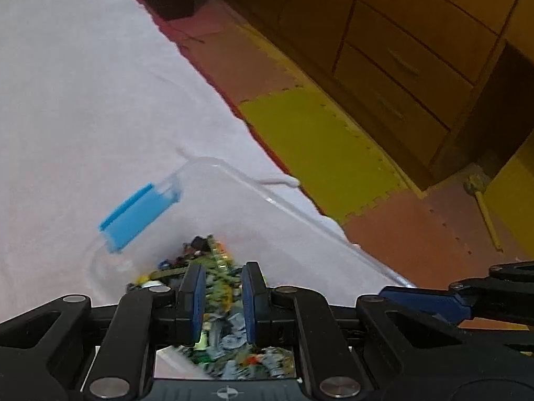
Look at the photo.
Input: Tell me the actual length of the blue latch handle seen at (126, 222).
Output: 7.9 centimetres.
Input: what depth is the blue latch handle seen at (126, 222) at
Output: 38.5 centimetres.
